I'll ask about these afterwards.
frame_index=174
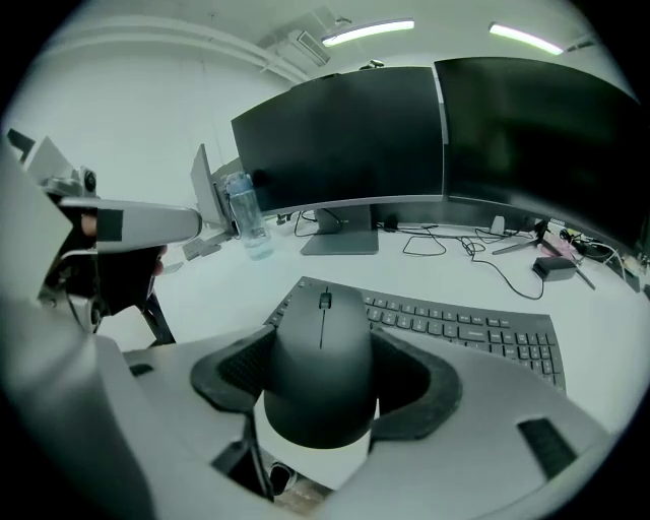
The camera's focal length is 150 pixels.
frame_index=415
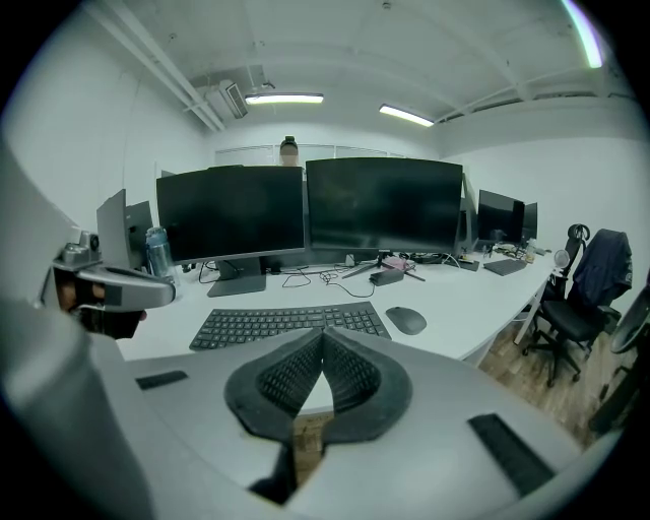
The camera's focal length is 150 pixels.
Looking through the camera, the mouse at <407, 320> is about 30.7 centimetres away.
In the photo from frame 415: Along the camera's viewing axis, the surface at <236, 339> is 26.6 centimetres out.
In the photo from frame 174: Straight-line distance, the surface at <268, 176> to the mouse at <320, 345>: 44.4 centimetres.
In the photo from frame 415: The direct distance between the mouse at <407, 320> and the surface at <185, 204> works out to 74.1 centimetres.
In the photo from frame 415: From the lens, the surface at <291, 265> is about 70.9 centimetres away.
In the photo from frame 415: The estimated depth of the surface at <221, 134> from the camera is 222.6 centimetres.
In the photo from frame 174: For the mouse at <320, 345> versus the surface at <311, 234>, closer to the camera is the mouse at <320, 345>.
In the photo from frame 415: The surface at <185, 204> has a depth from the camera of 40.3 centimetres.
